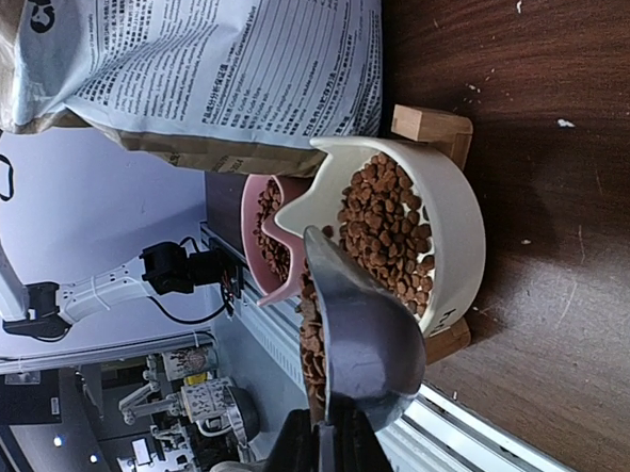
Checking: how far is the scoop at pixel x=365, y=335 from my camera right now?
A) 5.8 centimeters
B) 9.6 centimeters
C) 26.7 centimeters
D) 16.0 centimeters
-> B)
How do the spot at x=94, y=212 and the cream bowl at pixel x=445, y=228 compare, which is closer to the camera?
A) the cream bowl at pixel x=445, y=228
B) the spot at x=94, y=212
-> A)
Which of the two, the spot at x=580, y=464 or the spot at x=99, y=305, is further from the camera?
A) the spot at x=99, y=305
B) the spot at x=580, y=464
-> A)
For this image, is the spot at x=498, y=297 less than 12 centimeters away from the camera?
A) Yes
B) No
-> B)
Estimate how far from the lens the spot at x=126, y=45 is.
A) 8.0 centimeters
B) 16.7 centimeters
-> B)
